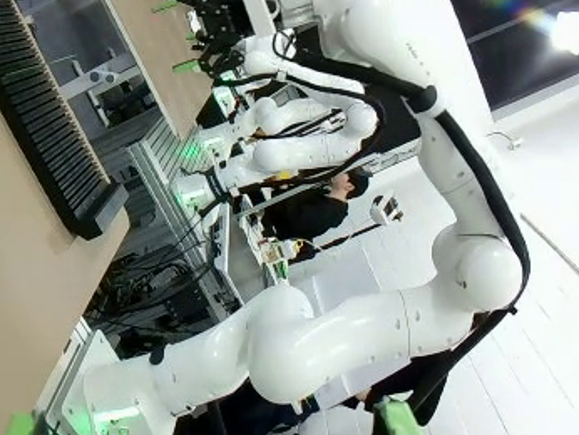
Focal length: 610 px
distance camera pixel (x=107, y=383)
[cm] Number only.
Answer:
93.6
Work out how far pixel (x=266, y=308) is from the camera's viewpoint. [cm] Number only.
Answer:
94.1
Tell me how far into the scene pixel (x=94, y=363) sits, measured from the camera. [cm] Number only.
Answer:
99.4
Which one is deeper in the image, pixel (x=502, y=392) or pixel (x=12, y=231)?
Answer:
pixel (x=502, y=392)
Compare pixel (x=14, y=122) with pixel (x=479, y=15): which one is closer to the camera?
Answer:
pixel (x=14, y=122)
